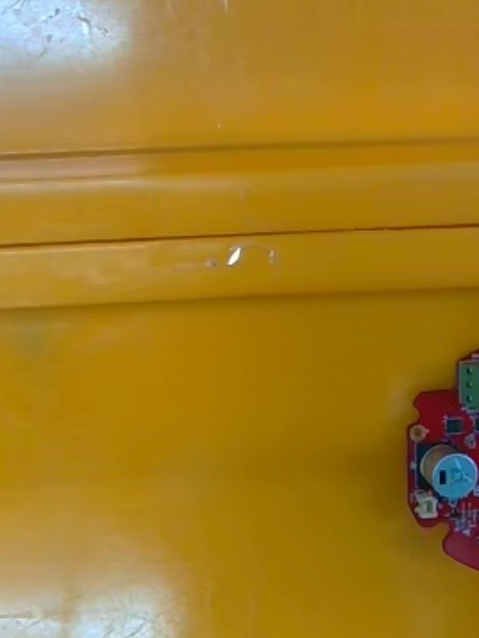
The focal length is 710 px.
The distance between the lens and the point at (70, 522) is 258 millimeters.
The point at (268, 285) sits 178 millimeters from the camera.
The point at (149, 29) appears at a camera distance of 223 millimeters.
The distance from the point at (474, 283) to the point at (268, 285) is 52 millimeters.
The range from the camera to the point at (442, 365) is 255 millimeters.
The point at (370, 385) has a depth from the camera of 255 millimeters.
